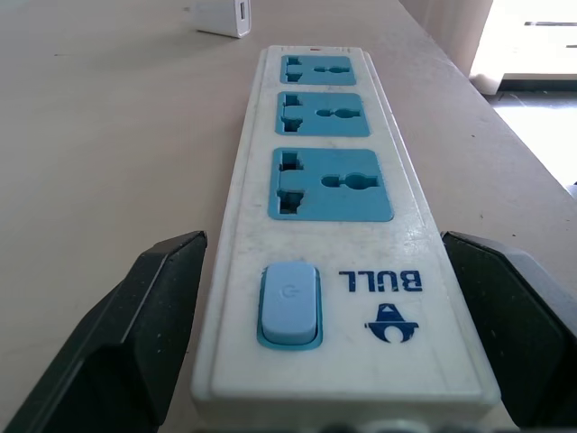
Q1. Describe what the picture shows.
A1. A white power strip with blue sockets and a blue power button lies on a plain surface between two black gripper fingers, with a small white object behind it.

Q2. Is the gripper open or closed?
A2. The gripper is open, with its fingers on either side of the power strip.

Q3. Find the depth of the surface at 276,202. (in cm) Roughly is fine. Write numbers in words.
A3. ten centimetres

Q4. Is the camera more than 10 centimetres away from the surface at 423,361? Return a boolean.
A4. false

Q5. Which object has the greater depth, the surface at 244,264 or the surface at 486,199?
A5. the surface at 486,199

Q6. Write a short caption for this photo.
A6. White power strip between gripper fingers

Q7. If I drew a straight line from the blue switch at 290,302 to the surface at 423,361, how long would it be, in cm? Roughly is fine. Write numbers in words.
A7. three centimetres

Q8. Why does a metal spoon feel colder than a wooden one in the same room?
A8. Metal conducts heat away from your hand faster than wood does.

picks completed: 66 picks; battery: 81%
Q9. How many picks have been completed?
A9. 66 picks

